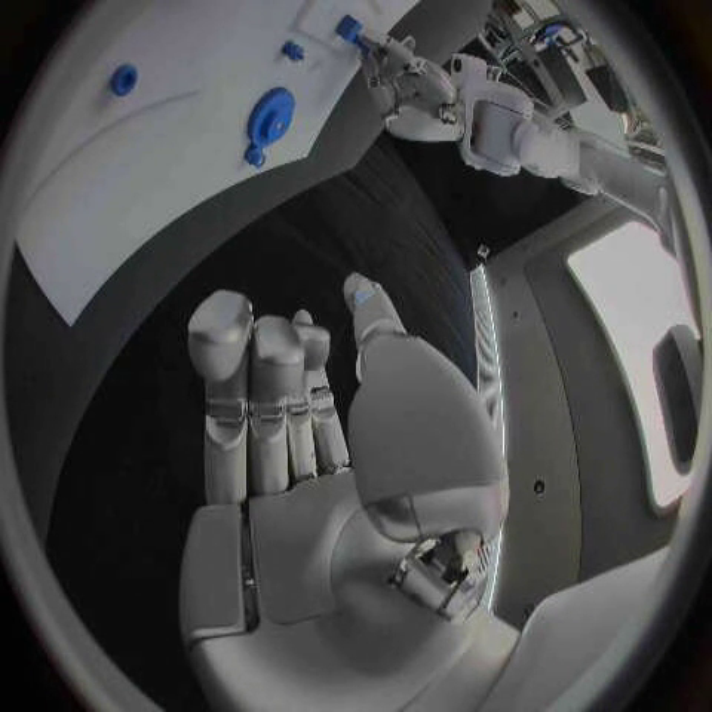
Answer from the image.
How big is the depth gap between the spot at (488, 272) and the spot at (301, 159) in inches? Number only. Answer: 88.0
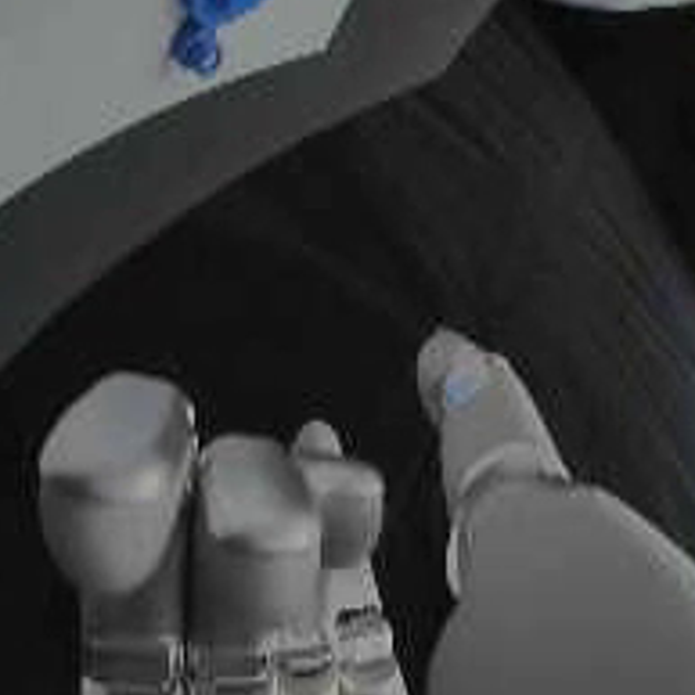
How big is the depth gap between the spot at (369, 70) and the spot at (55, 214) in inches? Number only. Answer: 10.3
